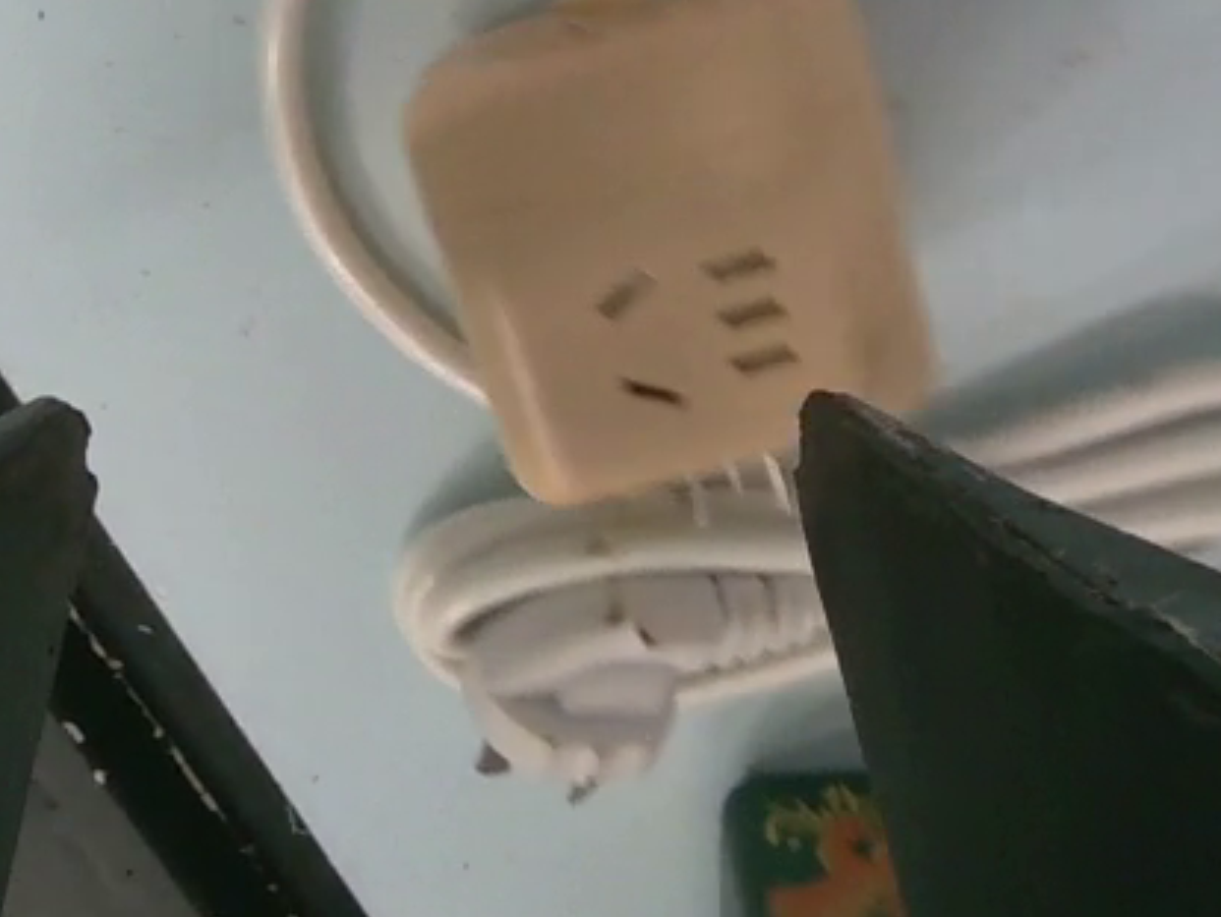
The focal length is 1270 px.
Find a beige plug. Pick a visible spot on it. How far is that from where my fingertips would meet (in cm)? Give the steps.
Where the fingertips would meet: pixel (439, 419), depth ≈ 14.9 cm
Beige plug: pixel (647, 134), depth ≈ 15.4 cm
Ahead = object depth − fingertip depth = 15.4 − 14.9 = 0.5 cm
Right of the fingertips ≈ 2.5 cm
Down from the fingertips ≈ -3.4 cm
Total distance = √(ahead² + right² + down²) = √(0.5² + 2.5² + (-3.4)²) = 4.2 cm
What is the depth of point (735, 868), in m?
0.223
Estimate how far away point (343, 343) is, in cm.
22.2
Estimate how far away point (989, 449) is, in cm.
20.9
